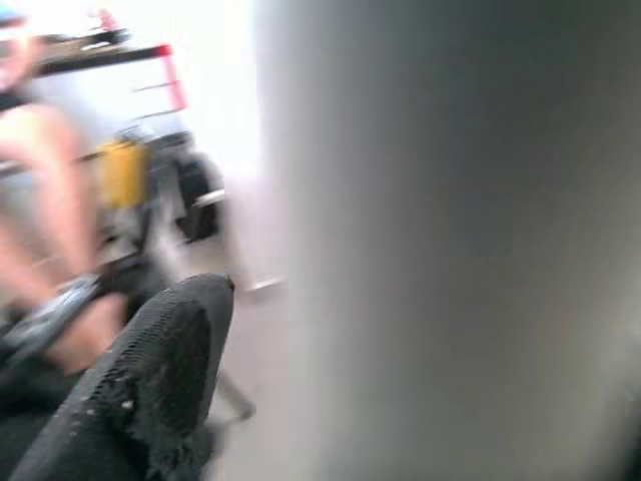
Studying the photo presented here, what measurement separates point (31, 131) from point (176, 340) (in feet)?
3.347

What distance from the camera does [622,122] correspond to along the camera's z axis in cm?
11.2

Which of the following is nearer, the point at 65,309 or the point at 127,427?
the point at 127,427

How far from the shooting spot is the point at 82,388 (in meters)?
0.062

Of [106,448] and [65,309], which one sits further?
[65,309]

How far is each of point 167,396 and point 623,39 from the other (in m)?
0.133

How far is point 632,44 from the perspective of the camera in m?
0.103

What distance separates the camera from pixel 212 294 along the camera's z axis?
0.087 m

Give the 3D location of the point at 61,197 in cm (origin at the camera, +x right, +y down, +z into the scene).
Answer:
(-55.0, -7.5, 86.6)

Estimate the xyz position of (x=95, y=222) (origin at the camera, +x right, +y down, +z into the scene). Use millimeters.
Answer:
(-493, -22, 896)

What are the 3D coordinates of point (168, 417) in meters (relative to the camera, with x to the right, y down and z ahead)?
(-0.024, 0.030, 0.064)

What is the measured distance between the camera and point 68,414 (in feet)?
0.193

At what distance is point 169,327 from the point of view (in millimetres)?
71

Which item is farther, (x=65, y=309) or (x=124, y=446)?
(x=65, y=309)

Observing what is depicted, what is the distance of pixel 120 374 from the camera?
0.197ft

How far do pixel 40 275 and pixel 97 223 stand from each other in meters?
0.151

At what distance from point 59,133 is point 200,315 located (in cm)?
100.1

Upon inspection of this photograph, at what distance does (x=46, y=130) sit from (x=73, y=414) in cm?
101.9

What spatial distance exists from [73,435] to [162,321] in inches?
0.84

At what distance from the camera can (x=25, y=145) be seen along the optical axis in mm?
864

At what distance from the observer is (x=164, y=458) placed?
0.063m
